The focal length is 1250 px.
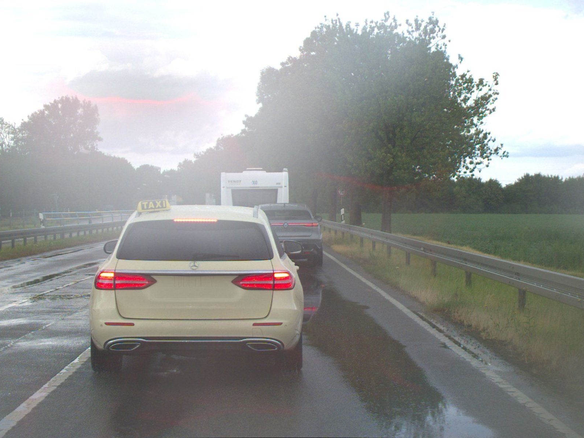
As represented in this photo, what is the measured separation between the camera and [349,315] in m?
9.92

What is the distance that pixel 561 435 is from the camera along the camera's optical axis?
321 inches

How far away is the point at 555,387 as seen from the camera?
10.3 metres

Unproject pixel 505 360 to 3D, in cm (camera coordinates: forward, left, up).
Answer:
(1202, -205, -135)

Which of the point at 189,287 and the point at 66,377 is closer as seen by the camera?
the point at 189,287

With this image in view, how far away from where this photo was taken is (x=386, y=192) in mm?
77249

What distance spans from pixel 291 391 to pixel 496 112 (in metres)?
52.7

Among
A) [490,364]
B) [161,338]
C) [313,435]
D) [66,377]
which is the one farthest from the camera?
[490,364]

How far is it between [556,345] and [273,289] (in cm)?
372

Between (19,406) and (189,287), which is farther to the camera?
(189,287)

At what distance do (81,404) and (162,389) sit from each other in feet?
2.60

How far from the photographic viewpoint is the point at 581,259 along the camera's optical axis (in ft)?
134

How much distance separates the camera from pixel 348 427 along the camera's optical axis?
8.36 m

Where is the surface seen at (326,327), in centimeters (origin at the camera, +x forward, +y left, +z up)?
(996, -28, -86)

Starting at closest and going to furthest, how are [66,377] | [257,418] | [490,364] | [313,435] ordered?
[313,435] → [257,418] → [66,377] → [490,364]

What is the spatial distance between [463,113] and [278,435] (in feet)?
181

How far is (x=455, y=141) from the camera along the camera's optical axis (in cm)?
5879

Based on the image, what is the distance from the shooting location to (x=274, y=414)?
31.4 feet

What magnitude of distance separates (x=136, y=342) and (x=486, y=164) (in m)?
53.6

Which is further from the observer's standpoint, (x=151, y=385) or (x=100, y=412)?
(x=151, y=385)

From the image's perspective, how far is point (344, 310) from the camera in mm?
9981

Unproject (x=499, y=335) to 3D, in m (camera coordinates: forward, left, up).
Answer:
(13.82, -2.29, -1.27)

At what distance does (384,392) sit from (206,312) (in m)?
1.54
